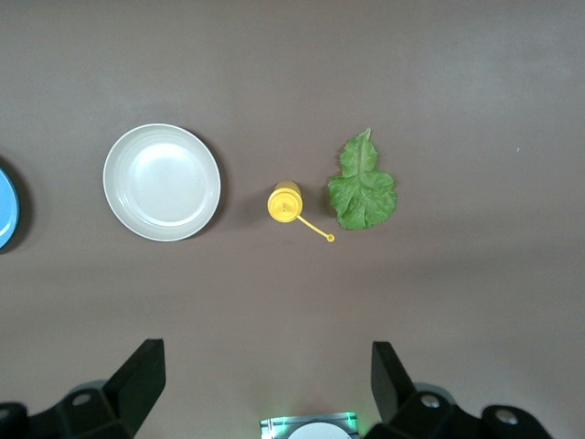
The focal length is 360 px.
Q1. Would you say the yellow plastic squeeze bottle is less than 0.18 metres from the gripper's fingertips?
A1. no

